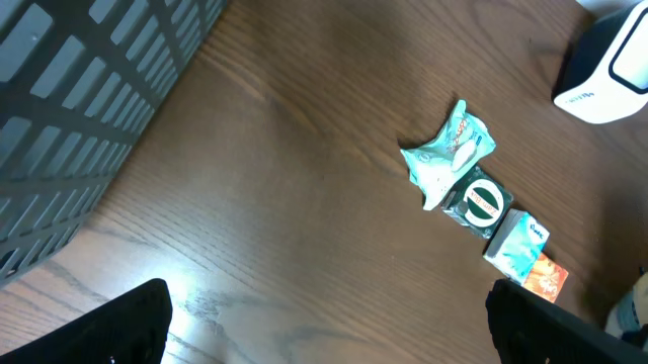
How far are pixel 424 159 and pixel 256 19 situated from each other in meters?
0.235

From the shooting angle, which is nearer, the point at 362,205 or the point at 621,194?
the point at 362,205

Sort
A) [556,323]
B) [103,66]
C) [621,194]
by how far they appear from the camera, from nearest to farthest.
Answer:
[556,323] → [103,66] → [621,194]

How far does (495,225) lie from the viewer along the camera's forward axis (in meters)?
0.389

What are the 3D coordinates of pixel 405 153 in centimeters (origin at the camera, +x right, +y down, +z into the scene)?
(8.7, -3.3, 36.2)

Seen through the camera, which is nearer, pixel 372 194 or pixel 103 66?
pixel 103 66

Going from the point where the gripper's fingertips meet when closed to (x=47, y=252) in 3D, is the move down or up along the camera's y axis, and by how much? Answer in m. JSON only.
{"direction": "down", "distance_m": 0.020}

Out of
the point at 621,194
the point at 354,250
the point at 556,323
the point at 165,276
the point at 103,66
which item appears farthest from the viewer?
the point at 621,194

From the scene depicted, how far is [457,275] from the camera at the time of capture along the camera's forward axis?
0.404 m

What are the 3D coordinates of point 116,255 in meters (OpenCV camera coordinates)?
(-0.203, 0.070, 0.316)

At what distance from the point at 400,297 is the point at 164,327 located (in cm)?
33.4

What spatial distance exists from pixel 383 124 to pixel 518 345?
1.060 ft

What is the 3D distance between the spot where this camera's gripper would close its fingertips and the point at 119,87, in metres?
0.199

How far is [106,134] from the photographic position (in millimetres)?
231

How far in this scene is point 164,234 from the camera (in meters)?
0.326

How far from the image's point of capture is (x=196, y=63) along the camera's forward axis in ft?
1.093

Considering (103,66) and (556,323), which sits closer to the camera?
(556,323)

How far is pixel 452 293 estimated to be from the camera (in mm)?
403

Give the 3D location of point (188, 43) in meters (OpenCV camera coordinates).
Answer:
(-0.121, -0.122, 0.287)

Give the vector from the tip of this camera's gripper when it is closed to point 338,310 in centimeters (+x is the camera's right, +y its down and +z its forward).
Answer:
(1.4, 11.0, 27.4)

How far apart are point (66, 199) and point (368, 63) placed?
0.312 m

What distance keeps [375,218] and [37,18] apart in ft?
1.058

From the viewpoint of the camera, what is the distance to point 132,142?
29.4 centimetres

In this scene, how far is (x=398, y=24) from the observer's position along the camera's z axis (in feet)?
1.267

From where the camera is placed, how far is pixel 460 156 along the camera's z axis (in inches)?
14.45

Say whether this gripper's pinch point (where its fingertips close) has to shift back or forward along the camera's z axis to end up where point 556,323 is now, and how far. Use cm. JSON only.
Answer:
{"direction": "back", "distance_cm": 2.9}

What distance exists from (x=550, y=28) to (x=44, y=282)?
2.141 ft
